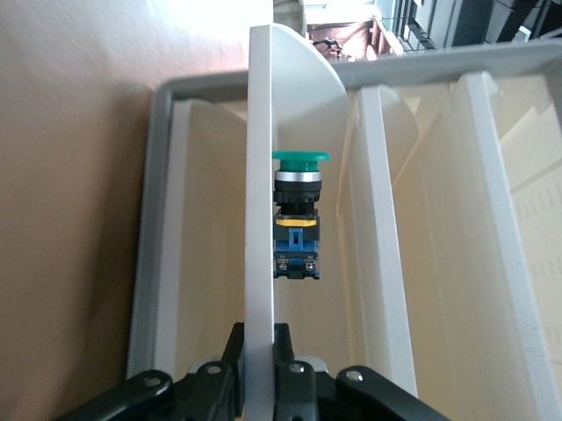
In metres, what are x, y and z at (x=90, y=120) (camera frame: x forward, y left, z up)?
(0.165, 0.095, 0.046)

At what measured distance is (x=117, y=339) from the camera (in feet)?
0.60

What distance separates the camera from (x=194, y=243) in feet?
0.74

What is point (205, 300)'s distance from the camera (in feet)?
0.77

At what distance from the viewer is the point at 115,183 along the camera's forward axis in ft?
0.61

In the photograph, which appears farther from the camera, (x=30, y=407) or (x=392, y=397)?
(x=30, y=407)

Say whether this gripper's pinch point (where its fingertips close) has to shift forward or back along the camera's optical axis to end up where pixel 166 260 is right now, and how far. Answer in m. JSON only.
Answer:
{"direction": "forward", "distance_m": 0.039}

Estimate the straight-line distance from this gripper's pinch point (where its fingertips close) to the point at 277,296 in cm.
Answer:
18.4

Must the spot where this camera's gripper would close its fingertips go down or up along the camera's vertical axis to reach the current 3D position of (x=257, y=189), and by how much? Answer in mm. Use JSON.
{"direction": "up", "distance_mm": 73}

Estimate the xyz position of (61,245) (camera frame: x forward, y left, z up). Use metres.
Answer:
(0.143, 0.094, -0.013)

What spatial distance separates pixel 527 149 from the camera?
0.802ft

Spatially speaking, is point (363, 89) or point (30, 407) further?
point (363, 89)

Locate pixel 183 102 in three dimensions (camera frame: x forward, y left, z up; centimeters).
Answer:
(23.6, 7.0, 7.8)

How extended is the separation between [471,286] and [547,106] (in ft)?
0.44

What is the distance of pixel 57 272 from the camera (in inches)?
5.53

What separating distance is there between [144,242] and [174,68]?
0.15 meters

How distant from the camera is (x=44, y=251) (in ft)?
0.44

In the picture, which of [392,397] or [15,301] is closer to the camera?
[392,397]

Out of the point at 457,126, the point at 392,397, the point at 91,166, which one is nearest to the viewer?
the point at 392,397

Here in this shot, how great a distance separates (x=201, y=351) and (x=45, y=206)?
134 mm

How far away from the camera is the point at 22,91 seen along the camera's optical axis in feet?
0.41

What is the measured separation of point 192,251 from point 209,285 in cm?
3.6

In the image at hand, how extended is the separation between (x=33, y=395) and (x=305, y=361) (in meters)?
0.10

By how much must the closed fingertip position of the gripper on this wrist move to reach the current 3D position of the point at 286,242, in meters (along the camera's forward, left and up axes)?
(0.015, -0.012, 0.047)

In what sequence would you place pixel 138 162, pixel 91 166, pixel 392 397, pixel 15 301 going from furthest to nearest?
pixel 138 162
pixel 91 166
pixel 15 301
pixel 392 397

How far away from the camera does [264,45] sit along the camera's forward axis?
17.1 cm

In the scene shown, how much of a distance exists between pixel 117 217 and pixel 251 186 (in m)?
0.09
